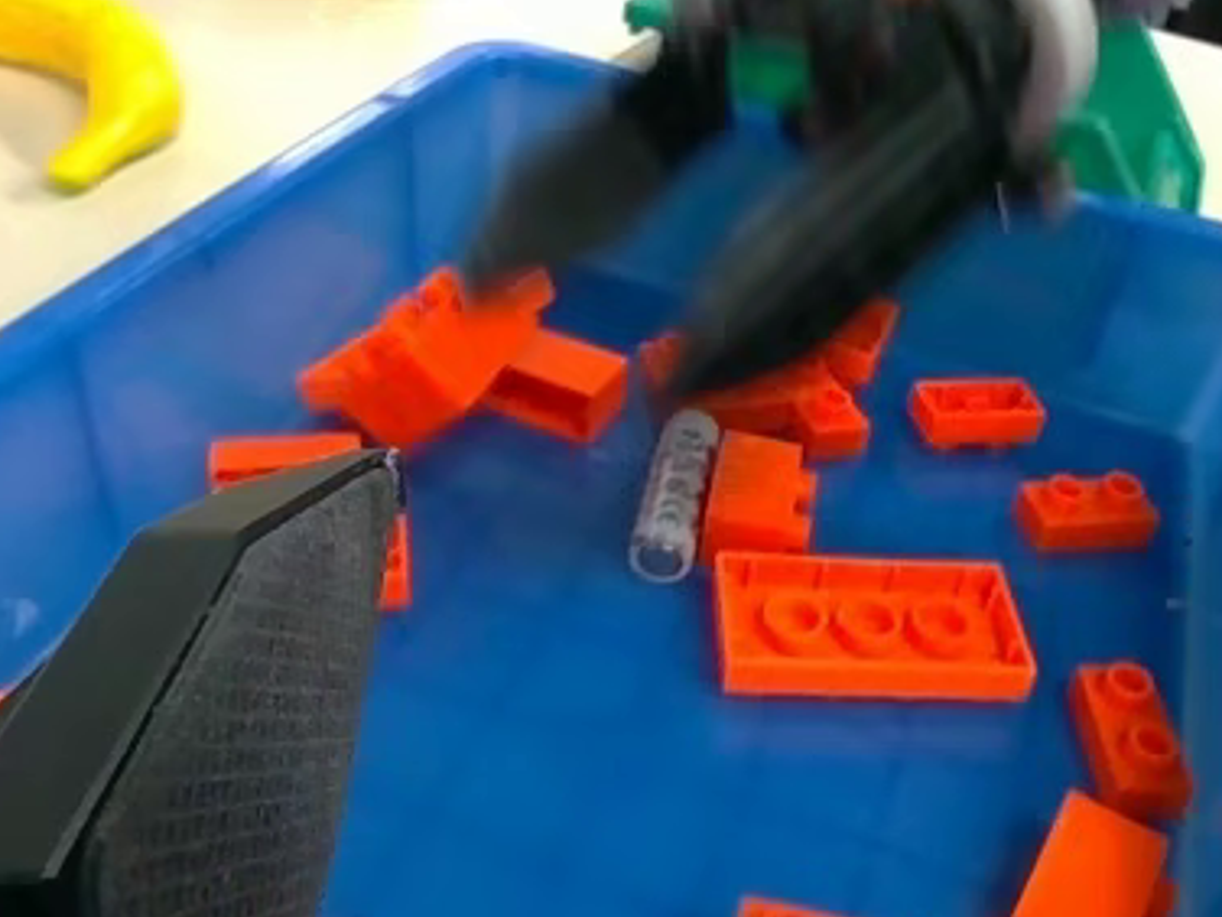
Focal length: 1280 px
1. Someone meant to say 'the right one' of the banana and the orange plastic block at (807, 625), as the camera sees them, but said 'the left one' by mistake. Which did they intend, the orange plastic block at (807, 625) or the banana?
The orange plastic block.
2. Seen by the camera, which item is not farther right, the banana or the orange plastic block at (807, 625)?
The banana.
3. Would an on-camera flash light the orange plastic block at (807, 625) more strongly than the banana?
Yes.
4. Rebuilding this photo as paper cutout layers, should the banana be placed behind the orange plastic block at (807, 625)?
Yes.
